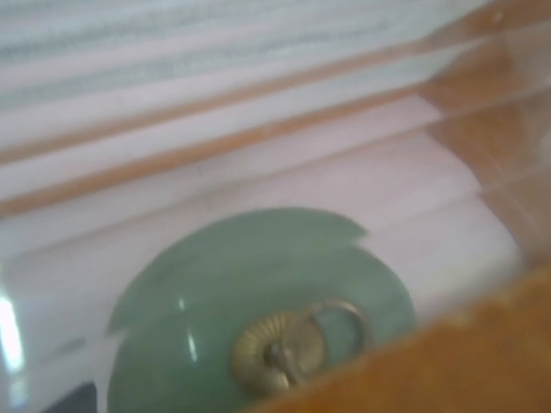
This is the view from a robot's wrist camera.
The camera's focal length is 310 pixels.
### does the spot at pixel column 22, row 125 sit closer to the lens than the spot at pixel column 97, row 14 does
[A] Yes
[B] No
A

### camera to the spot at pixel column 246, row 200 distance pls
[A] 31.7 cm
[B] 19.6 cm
B

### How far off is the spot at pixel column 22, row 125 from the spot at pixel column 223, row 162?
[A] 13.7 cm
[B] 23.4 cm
A

